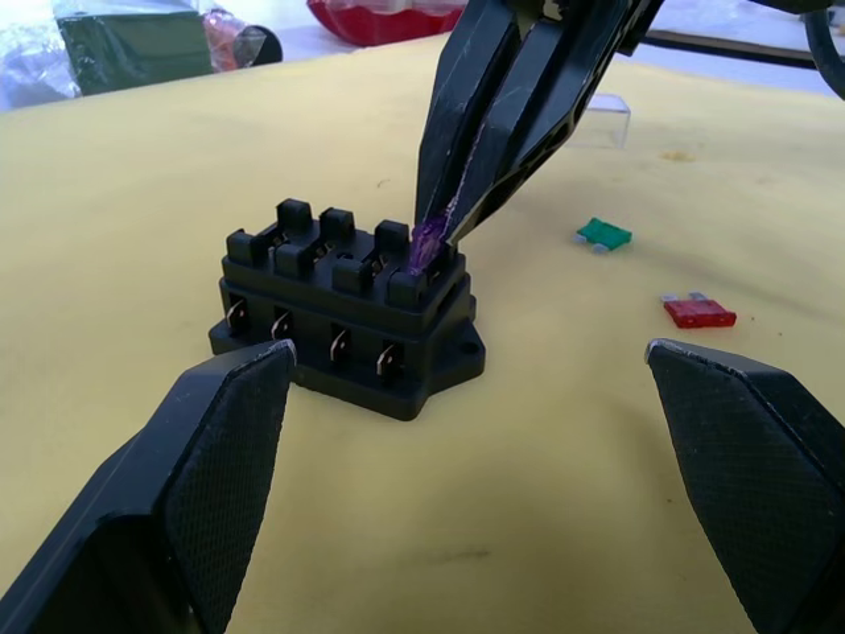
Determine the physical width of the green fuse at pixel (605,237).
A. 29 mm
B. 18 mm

B

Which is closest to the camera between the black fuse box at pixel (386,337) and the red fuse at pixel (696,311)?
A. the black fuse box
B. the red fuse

A

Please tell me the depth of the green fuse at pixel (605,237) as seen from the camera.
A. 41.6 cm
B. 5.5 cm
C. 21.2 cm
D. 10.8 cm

C

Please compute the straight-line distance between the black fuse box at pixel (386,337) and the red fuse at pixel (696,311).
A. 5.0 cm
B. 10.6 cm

B

